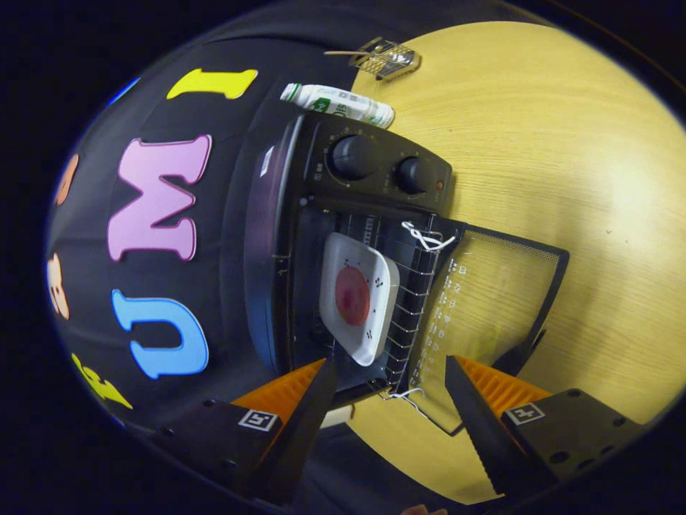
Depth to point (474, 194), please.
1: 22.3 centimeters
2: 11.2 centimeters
1

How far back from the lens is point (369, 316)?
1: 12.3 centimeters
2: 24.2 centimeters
2

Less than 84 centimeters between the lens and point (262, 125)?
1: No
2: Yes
2

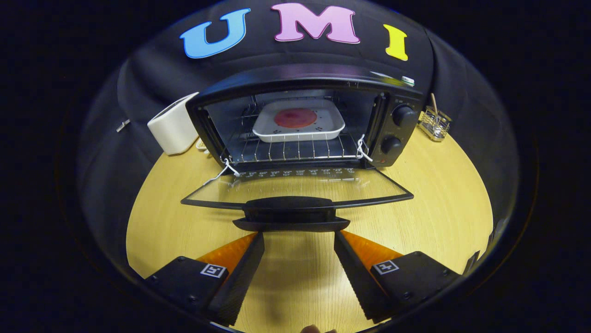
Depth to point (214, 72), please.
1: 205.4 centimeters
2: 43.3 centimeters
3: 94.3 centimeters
2

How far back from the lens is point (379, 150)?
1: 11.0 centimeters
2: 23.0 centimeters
2

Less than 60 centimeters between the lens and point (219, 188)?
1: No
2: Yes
2

